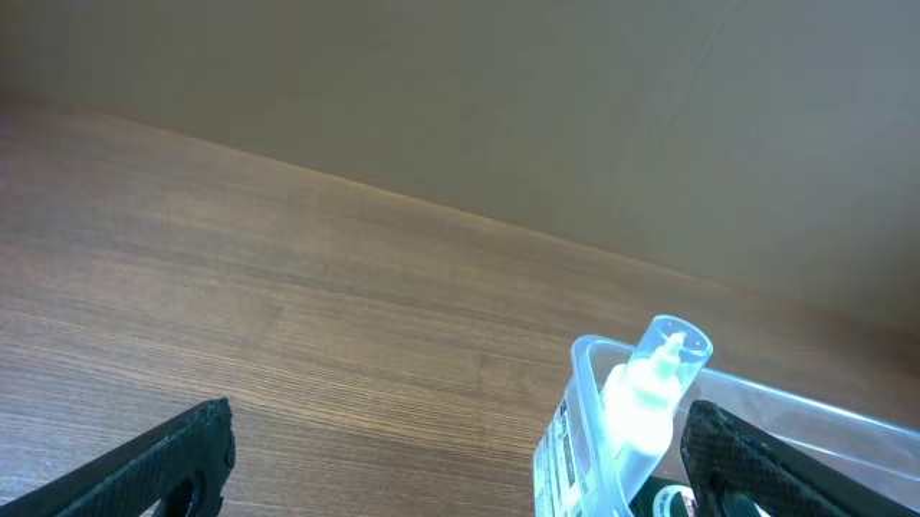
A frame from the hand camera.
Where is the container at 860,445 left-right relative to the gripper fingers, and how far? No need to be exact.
0.27 m to the right
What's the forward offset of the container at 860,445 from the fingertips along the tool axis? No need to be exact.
approx. 0.16 m
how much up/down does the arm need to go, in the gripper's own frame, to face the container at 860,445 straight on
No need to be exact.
0.18 m down
